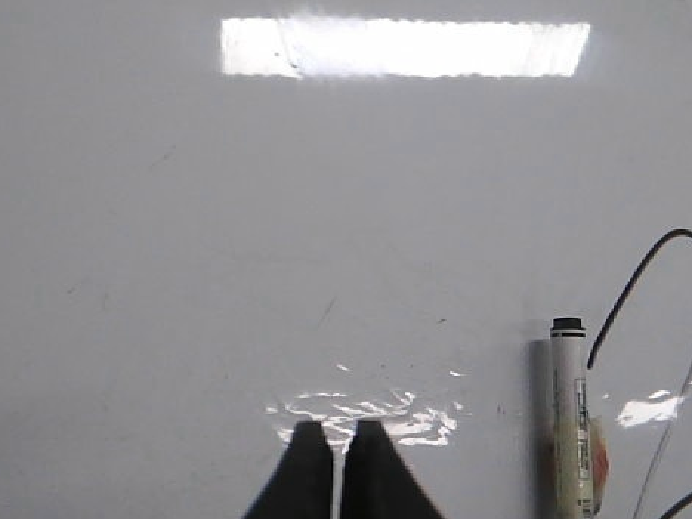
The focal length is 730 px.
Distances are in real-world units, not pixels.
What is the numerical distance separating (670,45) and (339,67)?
19.3cm

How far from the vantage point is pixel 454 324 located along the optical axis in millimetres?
350

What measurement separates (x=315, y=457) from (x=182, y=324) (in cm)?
23.0

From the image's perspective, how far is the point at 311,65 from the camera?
13.92 inches

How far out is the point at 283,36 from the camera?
35.2 cm

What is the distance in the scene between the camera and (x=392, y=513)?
8.4 cm

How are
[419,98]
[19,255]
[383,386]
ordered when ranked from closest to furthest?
[19,255], [383,386], [419,98]

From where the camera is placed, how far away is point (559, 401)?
1.112 ft

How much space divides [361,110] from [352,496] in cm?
28.3

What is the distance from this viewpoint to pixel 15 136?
31.2 cm

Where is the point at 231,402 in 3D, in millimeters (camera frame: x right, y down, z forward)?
(-50, 63, 317)

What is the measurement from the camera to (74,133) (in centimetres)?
31.8

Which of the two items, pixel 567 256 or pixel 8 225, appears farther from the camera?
pixel 567 256

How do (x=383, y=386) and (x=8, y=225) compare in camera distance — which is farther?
(x=383, y=386)

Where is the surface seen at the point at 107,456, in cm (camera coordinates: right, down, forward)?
(-9.8, 8.1, 30.0)

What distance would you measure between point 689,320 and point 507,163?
12.6 centimetres

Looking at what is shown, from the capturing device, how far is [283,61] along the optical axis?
35.0 centimetres

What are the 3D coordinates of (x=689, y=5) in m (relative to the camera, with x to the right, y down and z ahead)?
(0.194, -0.144, 0.419)

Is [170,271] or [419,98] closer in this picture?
[170,271]

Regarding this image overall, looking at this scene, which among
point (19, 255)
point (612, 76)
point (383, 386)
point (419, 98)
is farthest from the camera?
point (612, 76)

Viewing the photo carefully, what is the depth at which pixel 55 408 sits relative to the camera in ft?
0.98

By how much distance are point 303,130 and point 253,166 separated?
0.03m

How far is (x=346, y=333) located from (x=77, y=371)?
0.12 m
